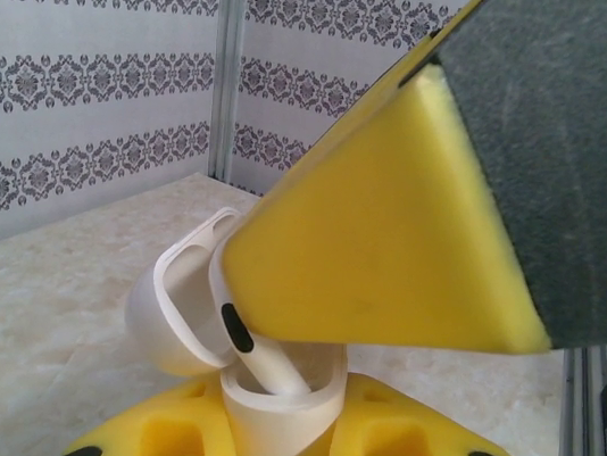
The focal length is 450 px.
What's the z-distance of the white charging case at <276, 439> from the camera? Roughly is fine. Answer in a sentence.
From the viewpoint of this photo, the white charging case at <276, 439> is 7 cm away.
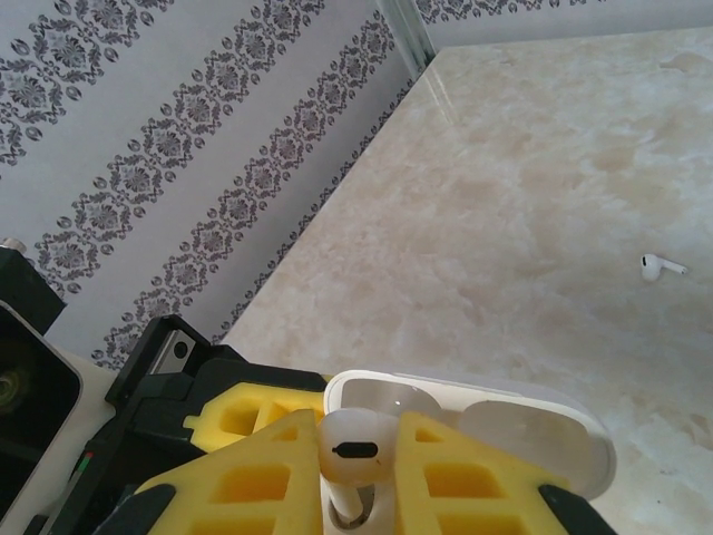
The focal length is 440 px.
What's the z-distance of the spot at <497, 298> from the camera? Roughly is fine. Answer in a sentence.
From the viewpoint of this photo, the spot at <497, 298> is 43 cm away.
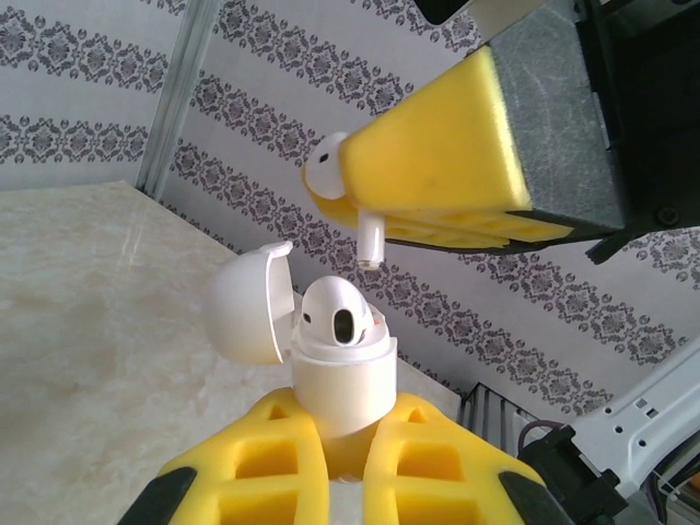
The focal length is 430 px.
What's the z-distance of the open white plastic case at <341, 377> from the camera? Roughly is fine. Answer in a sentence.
From the viewpoint of this photo, the open white plastic case at <341, 377> is 8 cm away.
